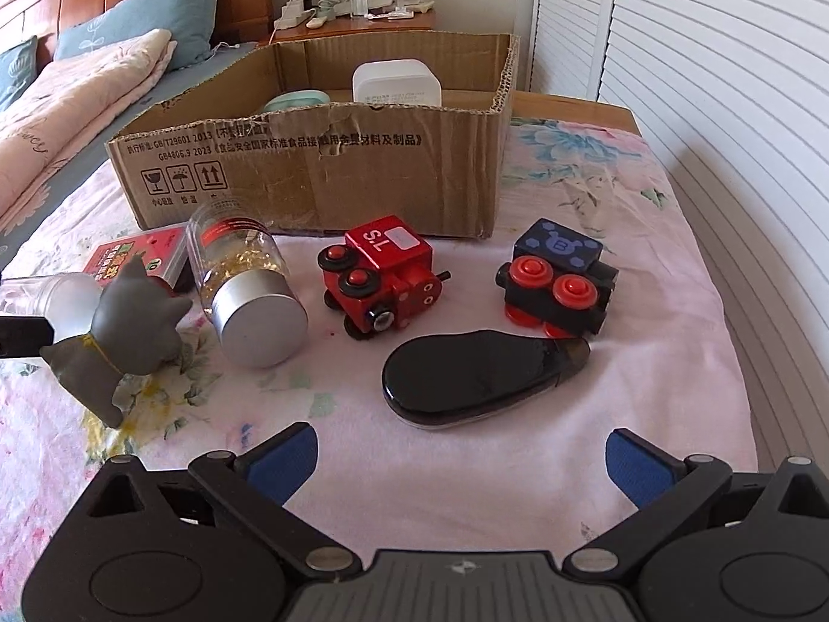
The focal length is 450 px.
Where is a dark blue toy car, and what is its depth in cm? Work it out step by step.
Pixel: (557, 286)
Endpoints: (510, 262), (608, 302)
Size in the image = √((608 - 510)² + (302 - 262)²) = 106 px
True size ≈ 4.7 cm
Distance from the camera = focal length × true size / size in the image = 450 × 4.7 / 106 = 20.0 cm
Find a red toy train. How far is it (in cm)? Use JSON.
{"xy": [379, 283], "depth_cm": 18.7}
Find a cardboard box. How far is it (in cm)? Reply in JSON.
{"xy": [334, 166], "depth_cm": 21.3}
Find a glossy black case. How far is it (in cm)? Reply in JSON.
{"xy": [473, 376], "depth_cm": 17.4}
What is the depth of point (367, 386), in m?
0.184
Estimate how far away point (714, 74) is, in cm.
37.3
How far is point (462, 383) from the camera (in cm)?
17.2
